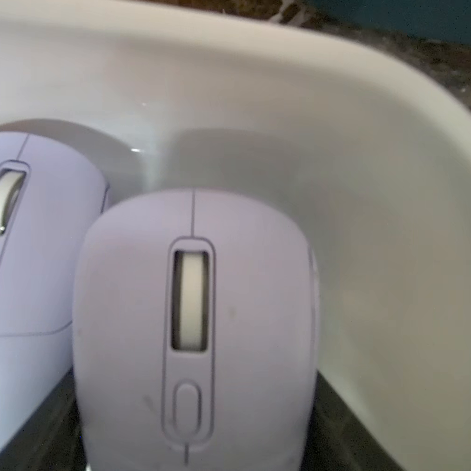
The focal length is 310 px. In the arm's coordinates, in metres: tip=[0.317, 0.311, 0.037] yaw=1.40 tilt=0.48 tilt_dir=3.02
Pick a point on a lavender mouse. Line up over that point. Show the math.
Lavender mouse: pixel (191, 327)
Where the gripper would land: (194, 374)
Offset right in the picture ≈ 0.000 m
Offset up in the picture ≈ 0.025 m
Picture right, in the arm's axes = (cos(yaw), sin(yaw)) = (cos(1.40), sin(1.40)) = (0.170, 0.985)
Picture up, in the arm's axes = (-sin(yaw), cos(yaw)) = (-0.985, 0.170)
Move = offset right × picture right + offset up × picture up = 0.000 × (0.170, 0.985) + 0.025 × (-0.985, 0.170) = (-0.025, 0.004) m
Goal = tip + move = (0.317, 0.311) + (-0.025, 0.004) = (0.292, 0.315) m
Distance to move = √((-0.025)² + 0.004²) = 0.025 m
Lined up before the move (within 0.02 m)? 0.025 ≥ 0.02, so no
